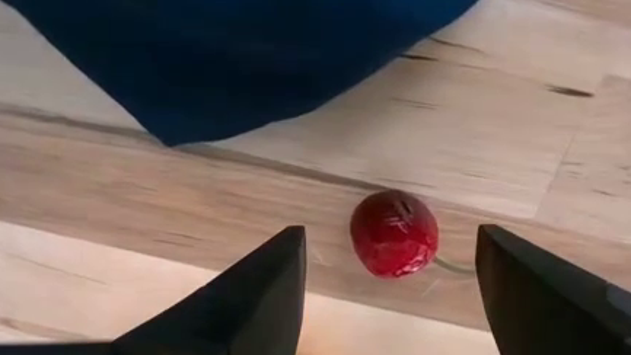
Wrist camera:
| which nearer the spot at (x=194, y=240) or the spot at (x=421, y=176) | The spot at (x=421, y=176). |
| camera range to the tiny red ball at (x=394, y=234) | 11.8 cm. |
| distance camera to the spot at (x=219, y=61) | 10.4 cm. |
| farther of the spot at (x=89, y=159) and the spot at (x=299, y=277) | The spot at (x=89, y=159). |
| the spot at (x=590, y=48) ↔ the tiny red ball at (x=394, y=234) distance | 6.4 cm. |
